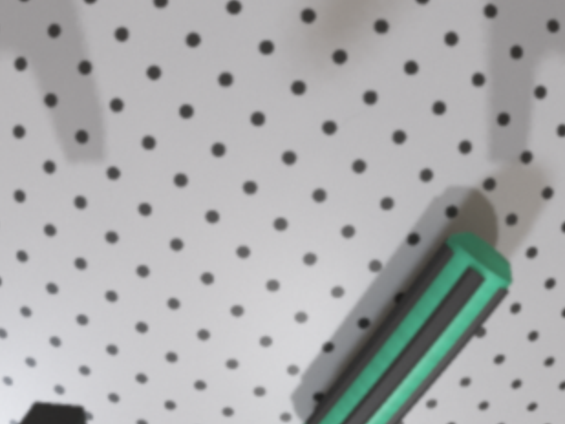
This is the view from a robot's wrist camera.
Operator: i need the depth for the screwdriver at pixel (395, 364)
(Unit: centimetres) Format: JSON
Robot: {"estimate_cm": 14.2}
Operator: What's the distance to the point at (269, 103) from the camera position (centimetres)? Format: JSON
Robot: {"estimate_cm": 14.1}
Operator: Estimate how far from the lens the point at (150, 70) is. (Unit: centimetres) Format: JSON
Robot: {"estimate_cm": 13.8}
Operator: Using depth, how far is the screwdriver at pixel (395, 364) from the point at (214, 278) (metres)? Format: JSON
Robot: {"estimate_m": 0.051}
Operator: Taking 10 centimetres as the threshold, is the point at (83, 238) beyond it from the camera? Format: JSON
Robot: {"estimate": true}
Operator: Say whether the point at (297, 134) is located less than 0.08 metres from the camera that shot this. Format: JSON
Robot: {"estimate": false}
